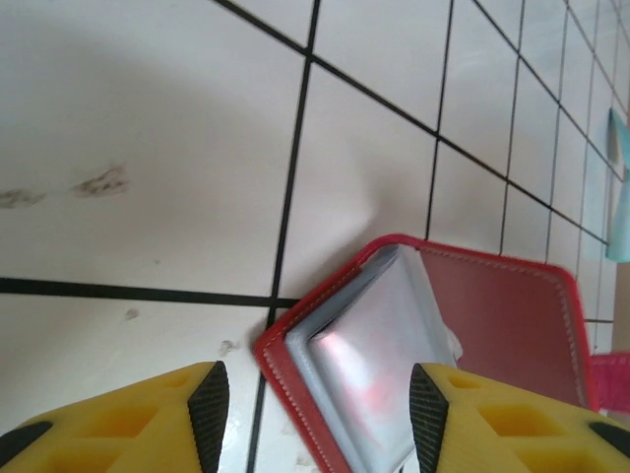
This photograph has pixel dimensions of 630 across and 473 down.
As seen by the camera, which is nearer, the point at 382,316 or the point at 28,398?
the point at 28,398

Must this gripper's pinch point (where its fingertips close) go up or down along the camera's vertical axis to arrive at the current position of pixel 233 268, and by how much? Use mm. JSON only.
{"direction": "up", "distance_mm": 24}

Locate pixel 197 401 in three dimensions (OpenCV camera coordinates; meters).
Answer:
(-0.022, 0.031, 0.073)

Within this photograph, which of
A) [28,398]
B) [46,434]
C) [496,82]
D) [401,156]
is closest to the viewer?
[46,434]

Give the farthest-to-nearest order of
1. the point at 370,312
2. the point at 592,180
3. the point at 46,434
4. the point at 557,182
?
1. the point at 592,180
2. the point at 557,182
3. the point at 370,312
4. the point at 46,434

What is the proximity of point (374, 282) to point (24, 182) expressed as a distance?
120 millimetres

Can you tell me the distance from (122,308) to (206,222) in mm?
37

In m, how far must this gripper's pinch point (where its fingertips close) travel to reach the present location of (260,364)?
0.055

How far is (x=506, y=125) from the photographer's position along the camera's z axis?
0.286 meters

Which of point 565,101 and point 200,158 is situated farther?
point 565,101

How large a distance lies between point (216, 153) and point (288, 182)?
0.032 metres

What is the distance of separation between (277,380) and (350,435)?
4.3cm

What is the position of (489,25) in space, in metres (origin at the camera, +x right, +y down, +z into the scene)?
(0.121, -0.146, 0.264)

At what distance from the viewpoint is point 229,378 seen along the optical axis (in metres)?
0.137

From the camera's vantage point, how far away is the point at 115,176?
11.1 cm

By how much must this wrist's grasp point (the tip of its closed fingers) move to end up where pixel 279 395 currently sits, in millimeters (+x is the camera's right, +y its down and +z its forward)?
(-14, 26, 54)

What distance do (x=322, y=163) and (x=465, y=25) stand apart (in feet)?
0.515

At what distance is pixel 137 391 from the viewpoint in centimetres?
7.5

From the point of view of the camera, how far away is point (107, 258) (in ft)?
0.362

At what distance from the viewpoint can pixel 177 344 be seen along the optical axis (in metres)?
0.124

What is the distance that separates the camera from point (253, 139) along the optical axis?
141mm

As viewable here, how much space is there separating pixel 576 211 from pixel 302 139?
37.9cm

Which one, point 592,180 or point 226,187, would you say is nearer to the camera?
point 226,187

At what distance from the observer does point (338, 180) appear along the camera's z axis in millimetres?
170

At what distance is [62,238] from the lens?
10.3 cm

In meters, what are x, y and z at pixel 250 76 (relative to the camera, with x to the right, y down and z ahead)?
(-0.023, -0.058, 0.140)

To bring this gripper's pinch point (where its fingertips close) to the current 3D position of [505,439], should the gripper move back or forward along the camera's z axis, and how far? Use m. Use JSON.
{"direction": "back", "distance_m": 0.035}
